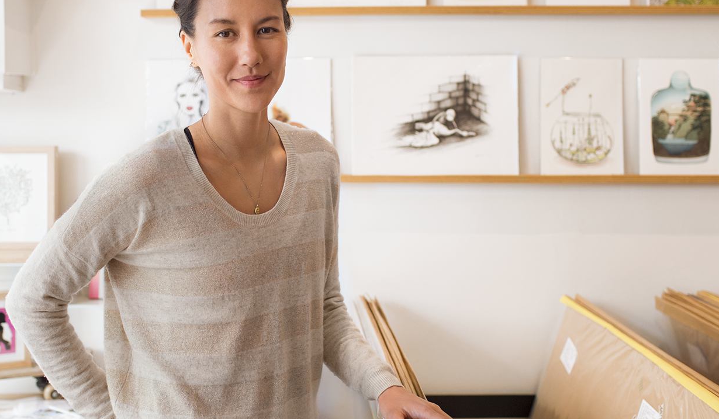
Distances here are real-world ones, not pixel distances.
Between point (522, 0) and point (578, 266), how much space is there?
79cm

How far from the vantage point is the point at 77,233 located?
1.00 m

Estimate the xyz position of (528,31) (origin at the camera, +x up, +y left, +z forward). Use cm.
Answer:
(52, -49, 204)

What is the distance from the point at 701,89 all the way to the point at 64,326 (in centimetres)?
185

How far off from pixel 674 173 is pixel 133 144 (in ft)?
5.21

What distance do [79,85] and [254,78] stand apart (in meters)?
1.17

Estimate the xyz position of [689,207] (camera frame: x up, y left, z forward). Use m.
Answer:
(0.01, -0.98, 2.10)

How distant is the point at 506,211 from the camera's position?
6.77ft

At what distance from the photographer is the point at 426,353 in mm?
2070

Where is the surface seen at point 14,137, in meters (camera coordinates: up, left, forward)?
(0.21, 1.01, 1.96)

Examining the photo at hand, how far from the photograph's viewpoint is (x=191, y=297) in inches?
41.2

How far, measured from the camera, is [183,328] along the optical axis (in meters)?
1.05

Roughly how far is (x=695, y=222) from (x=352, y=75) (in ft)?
3.64

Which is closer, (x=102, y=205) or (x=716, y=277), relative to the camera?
(x=102, y=205)

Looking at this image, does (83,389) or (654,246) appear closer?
(83,389)

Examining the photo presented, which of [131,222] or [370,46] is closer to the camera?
[131,222]

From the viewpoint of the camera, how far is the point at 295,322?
1135mm

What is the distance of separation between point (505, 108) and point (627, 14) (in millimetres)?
443

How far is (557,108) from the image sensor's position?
2.04m

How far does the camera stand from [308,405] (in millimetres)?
1172

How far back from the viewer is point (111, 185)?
101 centimetres
